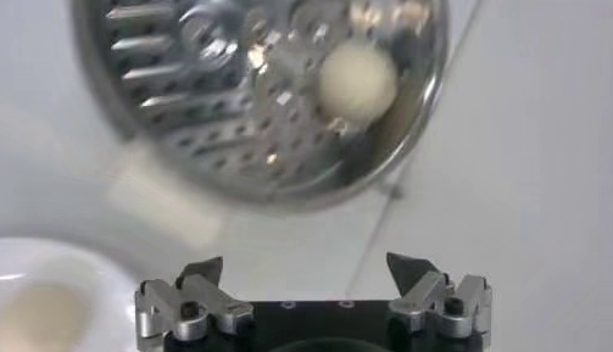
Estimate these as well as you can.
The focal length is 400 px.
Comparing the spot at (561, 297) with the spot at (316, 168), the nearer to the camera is the spot at (316, 168).
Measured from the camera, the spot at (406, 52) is 37.9cm away.
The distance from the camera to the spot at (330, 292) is 56.0cm.
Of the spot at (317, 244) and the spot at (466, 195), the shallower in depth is the spot at (317, 244).
